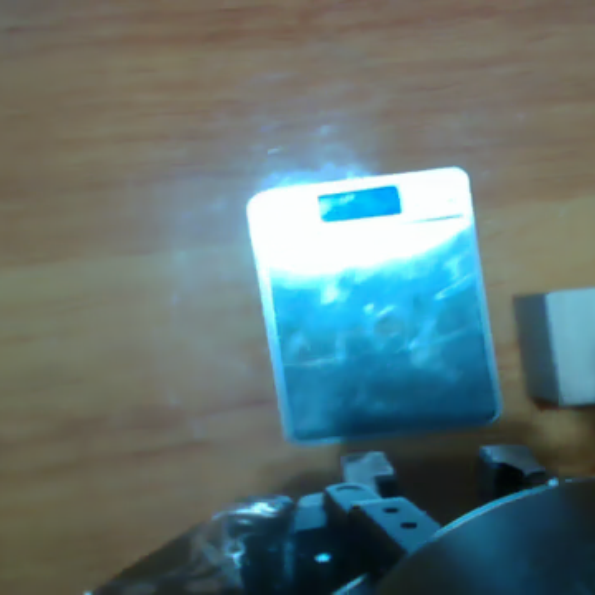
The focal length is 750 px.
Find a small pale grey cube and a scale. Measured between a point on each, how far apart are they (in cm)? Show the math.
Small pale grey cube: pixel (594, 344), depth: about 32.3 cm
Scale: pixel (366, 242), depth: about 36.1 cm
Offset across the image: about 10.6 cm
Depth offset = 36.1 - 32.3 = 3.8 cm
Total distance = sqrt(offset across the image^2 + depth offset^2) = sqrt(10.6^2 + 3.8^2) = 11.3 cm
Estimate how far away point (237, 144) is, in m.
0.376
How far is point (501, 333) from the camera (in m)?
0.372
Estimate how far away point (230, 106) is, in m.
0.376
